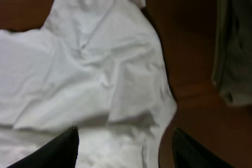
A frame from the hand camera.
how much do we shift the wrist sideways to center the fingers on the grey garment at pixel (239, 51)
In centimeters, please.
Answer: right 15.8 centimeters
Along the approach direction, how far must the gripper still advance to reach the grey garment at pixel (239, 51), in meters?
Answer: 0.139 meters
